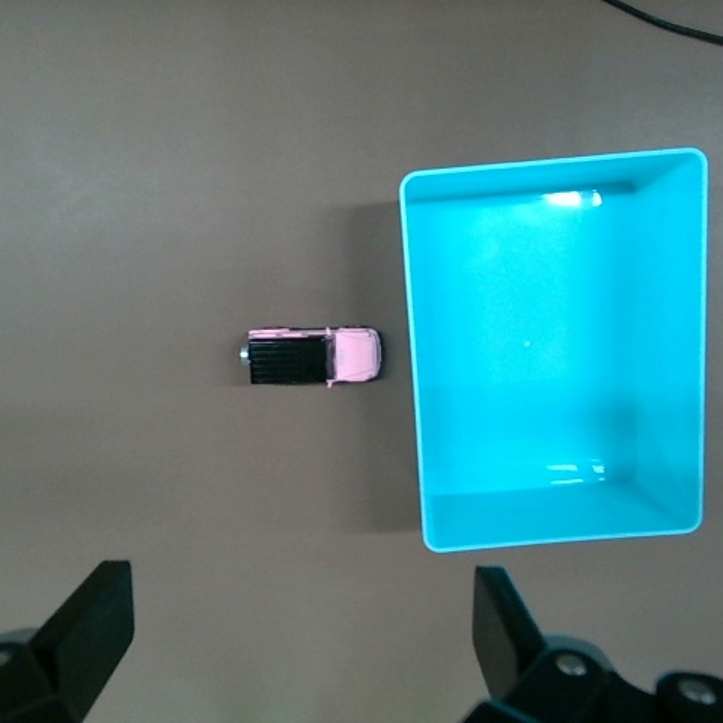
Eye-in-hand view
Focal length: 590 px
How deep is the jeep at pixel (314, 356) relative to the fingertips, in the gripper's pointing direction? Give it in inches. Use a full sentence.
In the pointing direction, the distance still to close between the jaws and the jeep at pixel (314, 356) is 15.1 in.
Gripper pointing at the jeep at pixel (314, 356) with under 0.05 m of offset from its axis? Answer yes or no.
Yes.
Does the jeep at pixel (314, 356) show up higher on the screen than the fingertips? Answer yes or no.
Yes.
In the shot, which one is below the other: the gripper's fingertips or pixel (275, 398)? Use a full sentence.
In the shot, the gripper's fingertips are below pixel (275, 398).
